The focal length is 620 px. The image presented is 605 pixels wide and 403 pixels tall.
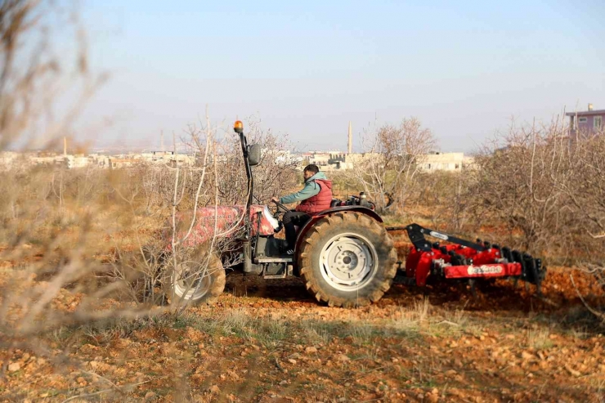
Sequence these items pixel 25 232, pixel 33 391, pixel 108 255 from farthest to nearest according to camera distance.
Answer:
pixel 33 391 > pixel 108 255 > pixel 25 232

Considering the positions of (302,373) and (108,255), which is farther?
(302,373)

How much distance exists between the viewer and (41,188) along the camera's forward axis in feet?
6.01

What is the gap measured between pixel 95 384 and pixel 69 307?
181 cm

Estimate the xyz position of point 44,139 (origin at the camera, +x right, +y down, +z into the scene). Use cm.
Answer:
(-78, -19, 188)

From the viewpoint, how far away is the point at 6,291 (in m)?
1.95

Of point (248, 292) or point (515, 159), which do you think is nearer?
point (248, 292)

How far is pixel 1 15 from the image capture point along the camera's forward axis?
1829 mm

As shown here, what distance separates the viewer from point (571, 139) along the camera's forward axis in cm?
1226

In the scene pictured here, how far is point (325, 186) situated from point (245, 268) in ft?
4.60

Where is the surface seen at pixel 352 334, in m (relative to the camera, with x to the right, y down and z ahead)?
(0.47, 1.24, 5.76)

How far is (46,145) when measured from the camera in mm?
1889

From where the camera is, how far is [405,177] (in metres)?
21.0

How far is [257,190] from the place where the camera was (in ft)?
36.5

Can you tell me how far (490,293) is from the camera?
801cm

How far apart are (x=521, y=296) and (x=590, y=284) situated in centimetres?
93

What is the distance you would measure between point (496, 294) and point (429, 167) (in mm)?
20167

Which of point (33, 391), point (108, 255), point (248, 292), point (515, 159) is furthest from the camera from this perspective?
point (515, 159)

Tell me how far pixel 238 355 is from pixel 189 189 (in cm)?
469

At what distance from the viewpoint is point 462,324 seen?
620 centimetres

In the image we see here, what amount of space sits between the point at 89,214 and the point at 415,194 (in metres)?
21.5

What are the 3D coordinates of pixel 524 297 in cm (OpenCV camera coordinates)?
(277, 119, 770)

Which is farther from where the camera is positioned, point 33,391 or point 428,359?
point 428,359
